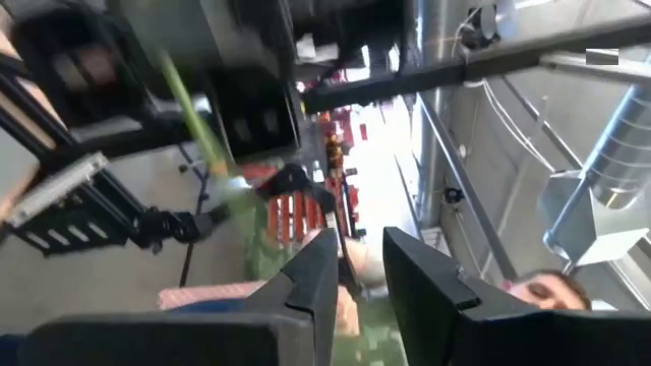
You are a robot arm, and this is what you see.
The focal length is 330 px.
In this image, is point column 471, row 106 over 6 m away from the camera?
no
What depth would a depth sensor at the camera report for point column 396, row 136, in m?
approx. 5.19 m
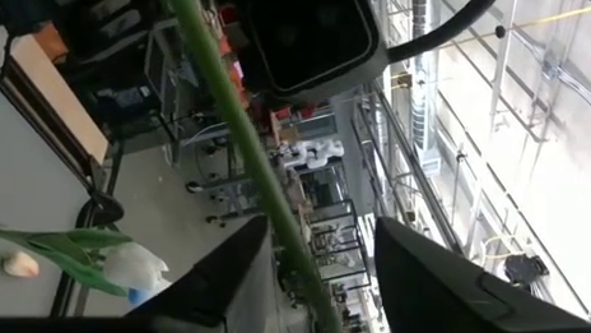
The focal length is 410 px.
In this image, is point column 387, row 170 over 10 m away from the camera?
no
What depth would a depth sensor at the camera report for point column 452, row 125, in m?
approx. 4.83 m
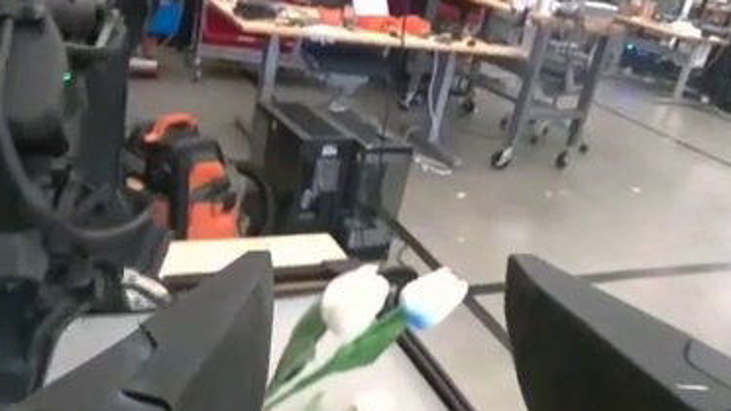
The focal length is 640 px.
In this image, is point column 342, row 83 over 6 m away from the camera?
no
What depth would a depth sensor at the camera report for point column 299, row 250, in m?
approx. 1.01 m
